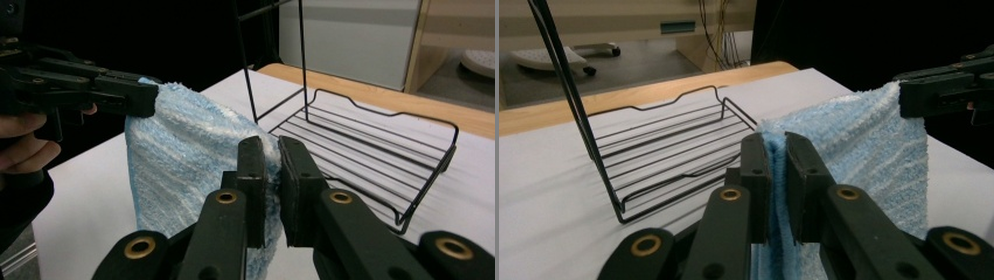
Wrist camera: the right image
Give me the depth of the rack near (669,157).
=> approx. 34.1 cm
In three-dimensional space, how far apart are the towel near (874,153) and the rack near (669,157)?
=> approx. 26.3 cm
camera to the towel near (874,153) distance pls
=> approx. 15.1 cm
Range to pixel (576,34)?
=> approx. 117.8 cm
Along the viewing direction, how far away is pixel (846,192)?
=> approx. 7.1 cm
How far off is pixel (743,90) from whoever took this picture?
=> approx. 51.9 cm
